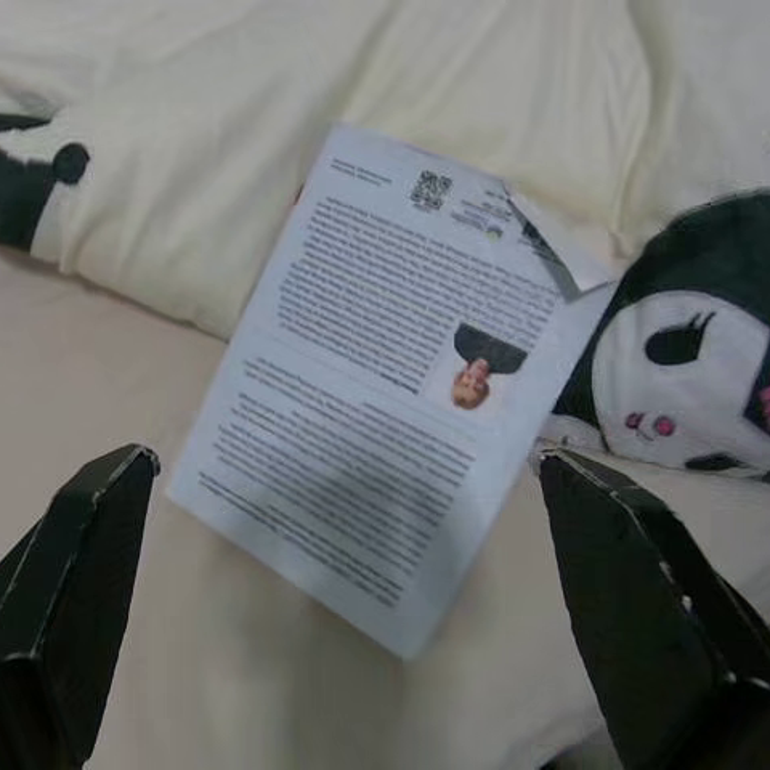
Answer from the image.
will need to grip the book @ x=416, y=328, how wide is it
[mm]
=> 142 millimetres
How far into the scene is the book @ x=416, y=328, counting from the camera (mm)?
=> 288 millimetres
